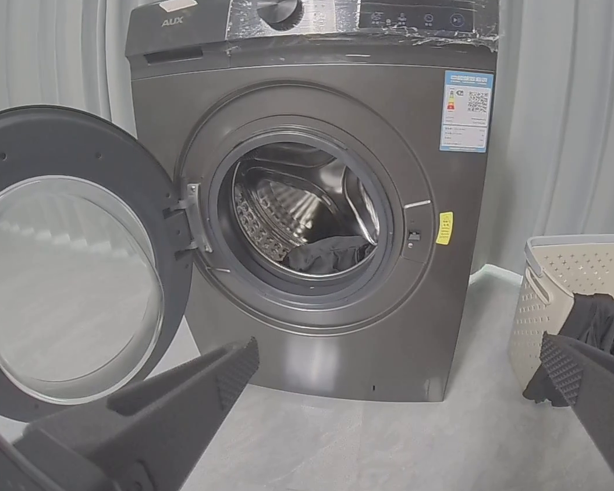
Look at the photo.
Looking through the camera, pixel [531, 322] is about 0.584 meters away.
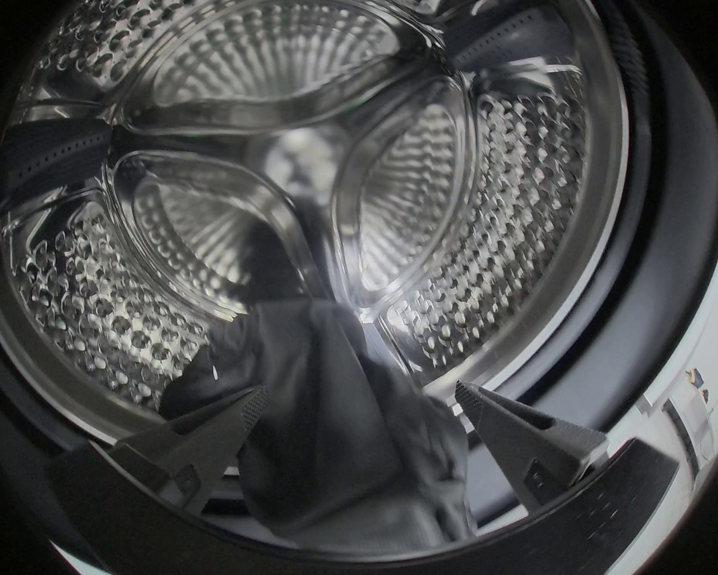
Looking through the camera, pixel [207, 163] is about 0.163 meters away.
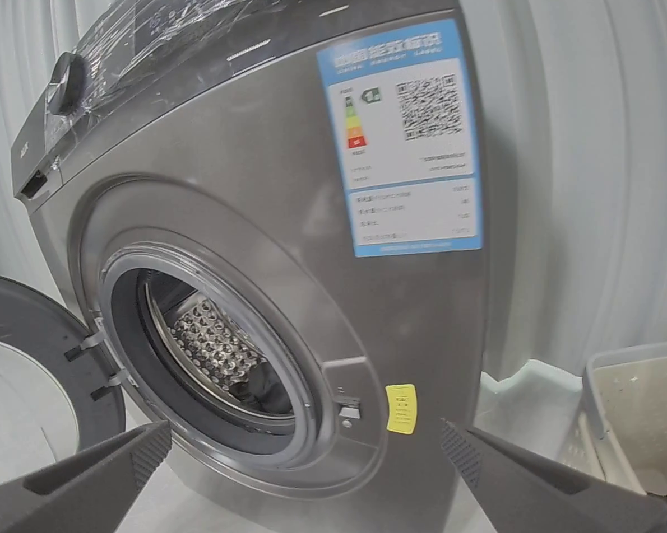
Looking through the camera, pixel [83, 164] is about 0.213 meters away.
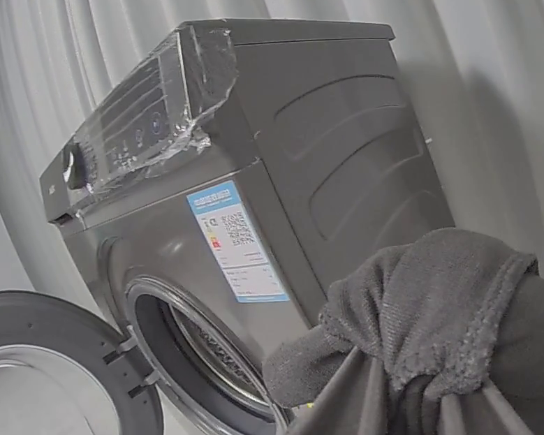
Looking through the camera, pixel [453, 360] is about 0.071 meters away.
